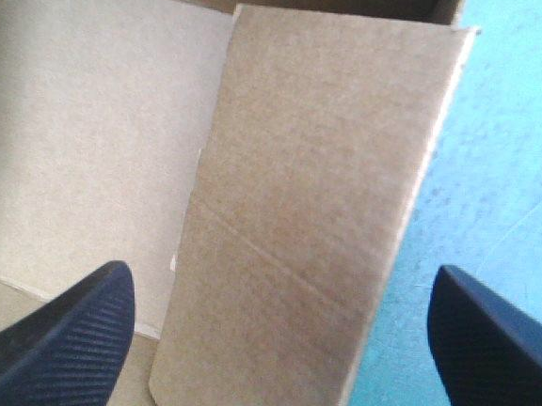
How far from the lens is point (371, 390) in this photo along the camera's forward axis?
25.3 centimetres

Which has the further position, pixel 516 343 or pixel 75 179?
pixel 75 179

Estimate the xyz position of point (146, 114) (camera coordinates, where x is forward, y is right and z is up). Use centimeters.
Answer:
(26.3, -7.1, 5.1)

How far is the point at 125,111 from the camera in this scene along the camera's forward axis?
265mm

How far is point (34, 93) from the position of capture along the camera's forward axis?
0.894 feet

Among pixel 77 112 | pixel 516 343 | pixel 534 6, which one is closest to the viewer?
pixel 516 343

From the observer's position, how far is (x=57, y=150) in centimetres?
27.2

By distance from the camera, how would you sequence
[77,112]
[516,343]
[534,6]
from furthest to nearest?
[77,112] > [534,6] > [516,343]

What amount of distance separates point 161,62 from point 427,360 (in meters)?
0.216

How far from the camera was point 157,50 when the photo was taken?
26.0 centimetres

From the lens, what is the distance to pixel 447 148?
0.240 m

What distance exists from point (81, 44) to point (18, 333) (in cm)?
22.4

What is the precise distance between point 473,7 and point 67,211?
24.9cm

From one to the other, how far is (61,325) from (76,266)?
19.9cm

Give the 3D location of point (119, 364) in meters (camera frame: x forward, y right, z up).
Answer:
(0.116, -0.036, -0.039)

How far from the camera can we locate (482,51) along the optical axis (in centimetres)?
23.4

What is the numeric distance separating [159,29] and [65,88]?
2.58 inches

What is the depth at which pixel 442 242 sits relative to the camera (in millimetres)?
243

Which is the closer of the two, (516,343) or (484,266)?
(516,343)

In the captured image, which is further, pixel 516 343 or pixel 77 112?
pixel 77 112

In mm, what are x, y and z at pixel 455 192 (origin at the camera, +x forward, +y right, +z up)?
(241, 96, 6)

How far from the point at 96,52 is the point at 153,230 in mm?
108

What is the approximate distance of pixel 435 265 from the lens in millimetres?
245
